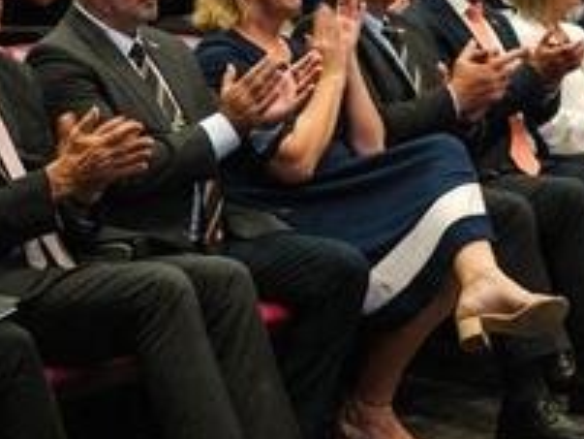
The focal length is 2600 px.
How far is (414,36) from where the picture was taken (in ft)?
16.7

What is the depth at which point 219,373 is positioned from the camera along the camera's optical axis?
3.86 m

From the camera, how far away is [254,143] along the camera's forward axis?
457 cm

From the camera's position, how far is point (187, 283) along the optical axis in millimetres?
3852

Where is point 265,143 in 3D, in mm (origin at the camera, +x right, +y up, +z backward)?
(-46, 133, -4554)

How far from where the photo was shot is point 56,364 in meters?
3.91

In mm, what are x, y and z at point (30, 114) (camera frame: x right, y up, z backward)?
(-415, 166, -4127)

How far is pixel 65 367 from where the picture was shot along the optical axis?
391cm

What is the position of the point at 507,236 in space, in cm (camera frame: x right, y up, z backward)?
(40, -3, -481)

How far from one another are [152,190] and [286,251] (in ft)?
1.14

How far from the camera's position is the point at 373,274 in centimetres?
464

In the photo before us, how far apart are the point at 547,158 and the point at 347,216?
0.90 metres

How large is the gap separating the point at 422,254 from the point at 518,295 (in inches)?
9.2

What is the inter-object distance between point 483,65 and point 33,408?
5.06 ft

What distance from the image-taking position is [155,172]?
4.10 metres

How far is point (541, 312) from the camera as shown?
4.41 m
